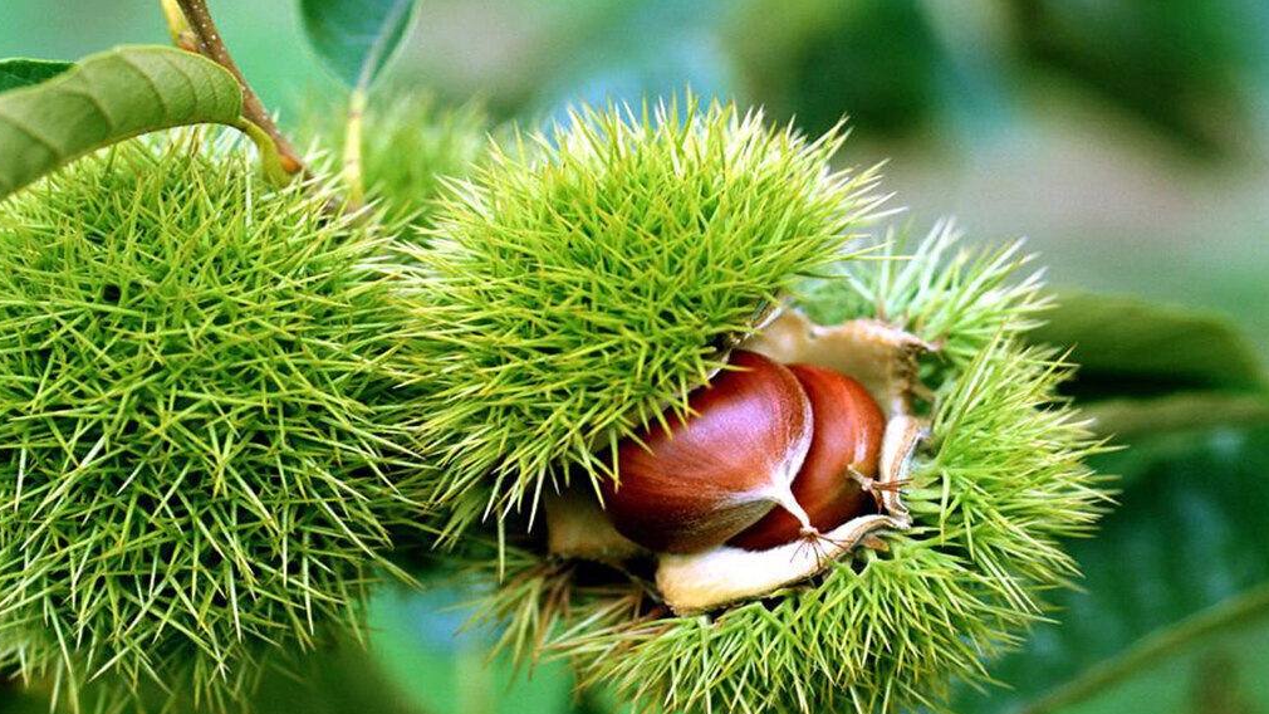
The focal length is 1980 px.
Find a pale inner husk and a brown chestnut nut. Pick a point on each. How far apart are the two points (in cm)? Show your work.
Pale inner husk: pixel (802, 556), depth ≈ 21.9 cm
Brown chestnut nut: pixel (714, 460), depth ≈ 22.0 cm
Gap in the image plane ≈ 1.4 cm
Depth gap = 22.0 - 21.9 = 0.1 cm
Total distance = sqrt(gap in the image plane^2 + depth gap^2) = sqrt(1.4^2 + 0.1^2) = 1.4 cm
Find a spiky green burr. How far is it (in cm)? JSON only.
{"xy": [643, 329], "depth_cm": 21.6}
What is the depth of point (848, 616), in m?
0.213
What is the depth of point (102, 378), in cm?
21.4
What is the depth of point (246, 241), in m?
0.218
